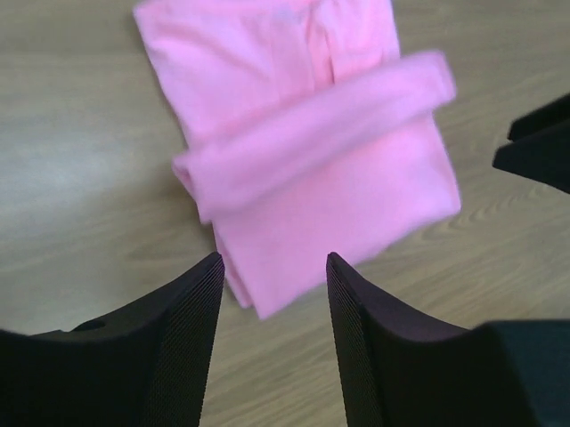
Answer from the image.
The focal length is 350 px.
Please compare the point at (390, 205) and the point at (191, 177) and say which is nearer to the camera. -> the point at (191, 177)
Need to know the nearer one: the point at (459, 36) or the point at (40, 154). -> the point at (40, 154)
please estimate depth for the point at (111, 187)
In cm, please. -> 23.3 cm
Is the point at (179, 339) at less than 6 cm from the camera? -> no
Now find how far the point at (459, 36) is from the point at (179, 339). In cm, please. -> 37.6 cm
